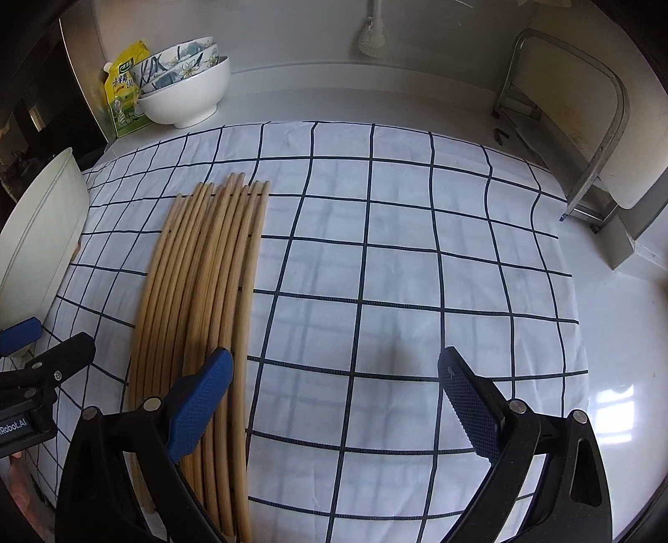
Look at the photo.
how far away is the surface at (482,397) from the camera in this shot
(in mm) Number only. 70
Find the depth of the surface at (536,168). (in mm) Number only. 159
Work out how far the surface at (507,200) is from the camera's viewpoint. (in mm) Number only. 167
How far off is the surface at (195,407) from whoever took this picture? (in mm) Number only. 73
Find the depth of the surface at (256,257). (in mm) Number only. 154
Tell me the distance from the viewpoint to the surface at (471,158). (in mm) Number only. 162
